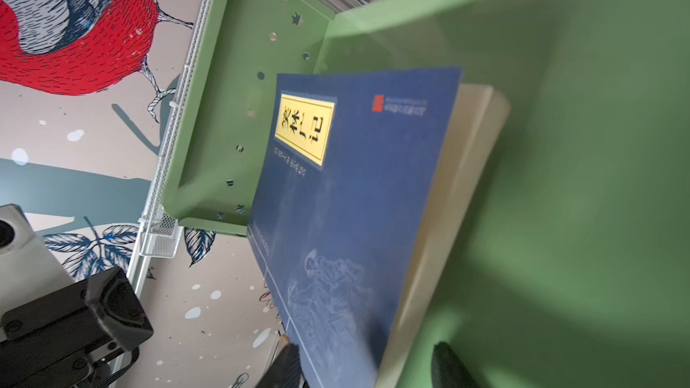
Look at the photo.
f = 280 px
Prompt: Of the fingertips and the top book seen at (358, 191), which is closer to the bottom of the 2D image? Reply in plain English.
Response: The fingertips are closer to the bottom edge than the top book seen at (358, 191).

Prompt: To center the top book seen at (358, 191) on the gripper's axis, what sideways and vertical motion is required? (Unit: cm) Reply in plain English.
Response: In the tool frame, pointing the fingers straight at the top book seen at (358, 191) calls for a shift of 0.2 cm to the left and 4.0 cm up.

